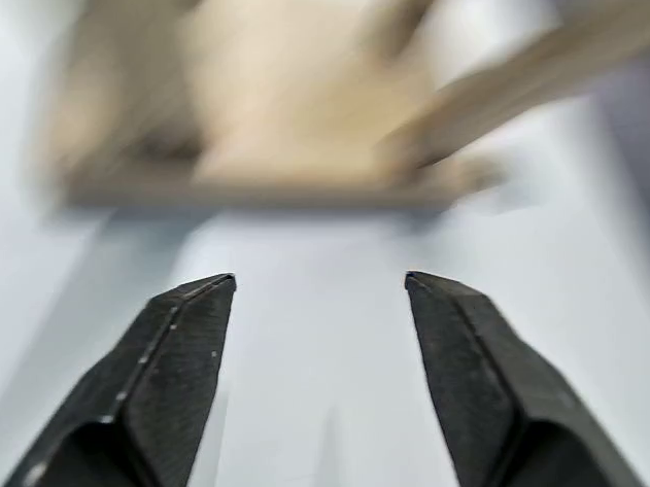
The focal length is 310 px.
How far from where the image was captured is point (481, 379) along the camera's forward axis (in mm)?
56

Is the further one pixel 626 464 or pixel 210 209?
pixel 210 209

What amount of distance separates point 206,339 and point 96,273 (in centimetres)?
7.9

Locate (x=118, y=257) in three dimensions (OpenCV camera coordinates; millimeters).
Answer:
(-85, 6, 129)

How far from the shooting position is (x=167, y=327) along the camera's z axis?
0.203 feet

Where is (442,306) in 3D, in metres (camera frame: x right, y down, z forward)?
(0.027, 0.015, 0.072)

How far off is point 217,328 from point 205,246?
6.4 cm

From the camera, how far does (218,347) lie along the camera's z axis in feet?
0.287

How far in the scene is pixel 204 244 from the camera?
14.2 cm

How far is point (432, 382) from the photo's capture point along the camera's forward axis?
0.256 feet

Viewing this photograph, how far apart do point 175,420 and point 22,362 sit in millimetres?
91

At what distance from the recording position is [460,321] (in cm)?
6.4

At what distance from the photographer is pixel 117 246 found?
0.428ft

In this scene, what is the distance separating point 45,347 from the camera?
0.112 m

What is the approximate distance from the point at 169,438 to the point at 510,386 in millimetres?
64

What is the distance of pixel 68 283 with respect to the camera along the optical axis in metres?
0.120

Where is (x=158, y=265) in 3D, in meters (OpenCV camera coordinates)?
(-0.071, 0.009, 0.133)

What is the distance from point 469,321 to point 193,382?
6.1cm
